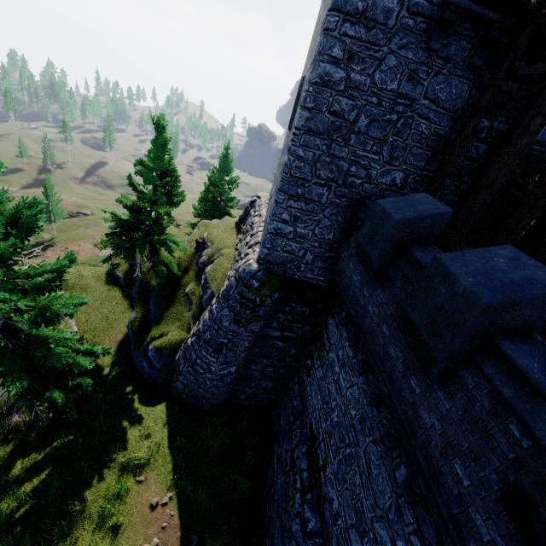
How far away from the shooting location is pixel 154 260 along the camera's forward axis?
15.5 metres

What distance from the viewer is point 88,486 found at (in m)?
9.92

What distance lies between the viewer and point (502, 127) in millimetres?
8359

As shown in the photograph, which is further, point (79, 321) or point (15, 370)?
point (79, 321)

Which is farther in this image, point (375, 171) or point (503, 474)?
point (375, 171)

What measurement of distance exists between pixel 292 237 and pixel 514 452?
27.3ft

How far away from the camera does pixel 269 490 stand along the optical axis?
11.6 metres

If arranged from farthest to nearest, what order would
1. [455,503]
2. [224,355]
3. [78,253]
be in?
[78,253] > [224,355] > [455,503]

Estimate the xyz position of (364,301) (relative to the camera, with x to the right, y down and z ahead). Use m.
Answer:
(2.66, 0.83, 7.91)

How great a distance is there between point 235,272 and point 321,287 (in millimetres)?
3768

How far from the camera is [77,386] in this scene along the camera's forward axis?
9.23 meters

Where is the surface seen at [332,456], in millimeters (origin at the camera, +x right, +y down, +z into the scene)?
(1929, 5982, 8883)

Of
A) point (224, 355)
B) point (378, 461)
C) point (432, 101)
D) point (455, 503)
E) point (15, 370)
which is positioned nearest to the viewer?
point (455, 503)

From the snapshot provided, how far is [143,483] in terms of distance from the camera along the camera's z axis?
10.4 meters

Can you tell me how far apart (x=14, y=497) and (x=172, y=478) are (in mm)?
5100

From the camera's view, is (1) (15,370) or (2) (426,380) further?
(1) (15,370)

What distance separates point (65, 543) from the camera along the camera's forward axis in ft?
28.3

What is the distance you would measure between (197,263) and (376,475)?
1466cm

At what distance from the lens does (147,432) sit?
39.2 ft

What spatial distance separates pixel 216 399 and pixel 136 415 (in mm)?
3604

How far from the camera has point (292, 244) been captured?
10.8 meters

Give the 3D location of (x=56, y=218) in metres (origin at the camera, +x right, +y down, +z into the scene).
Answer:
(-34.96, -8.76, 44.12)

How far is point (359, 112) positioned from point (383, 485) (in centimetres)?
1007
